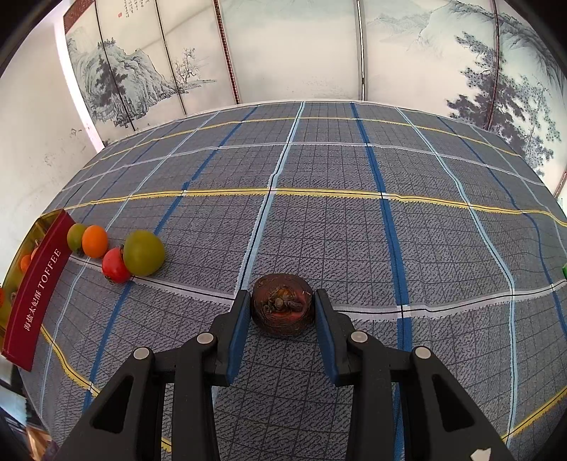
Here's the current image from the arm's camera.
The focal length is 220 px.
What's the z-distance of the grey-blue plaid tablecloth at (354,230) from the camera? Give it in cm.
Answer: 16 cm from the camera.
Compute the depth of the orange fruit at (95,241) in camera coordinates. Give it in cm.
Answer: Its depth is about 16 cm.
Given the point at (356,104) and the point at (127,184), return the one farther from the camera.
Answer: The point at (356,104), it's more distant.
